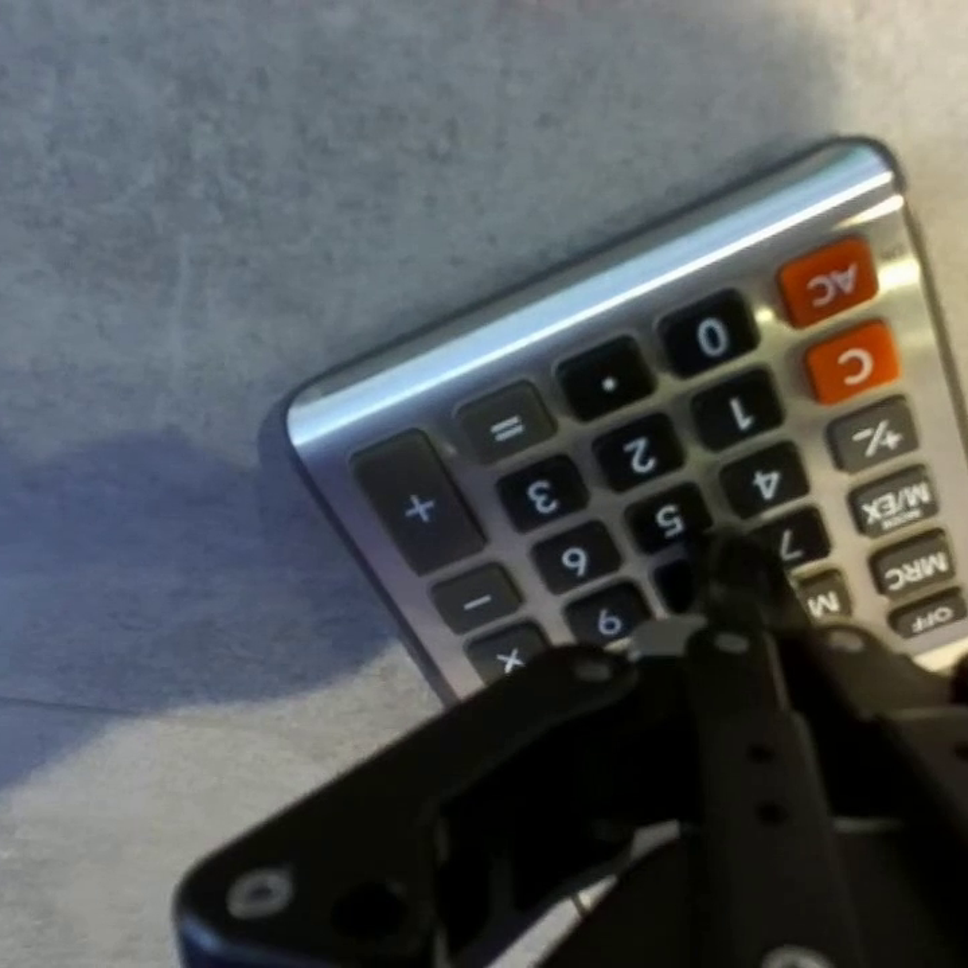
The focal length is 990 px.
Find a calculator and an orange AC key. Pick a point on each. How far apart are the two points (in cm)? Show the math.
Calculator: at (675, 399), depth ~ 15.5 cm
Orange AC key: at (830, 283), depth ~ 14.7 cm
Gap in the image plane ~ 2.8 cm
Depth gap = 15.5 - 14.7 = 0.8 cm
Distance = sqrt(gap in the image plane**2 + depth gap**2) = sqrt(2.8**2 + 0.8**2) = 2.9 cm
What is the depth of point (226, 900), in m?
0.08
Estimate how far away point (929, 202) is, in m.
0.15
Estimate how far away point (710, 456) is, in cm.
16.0
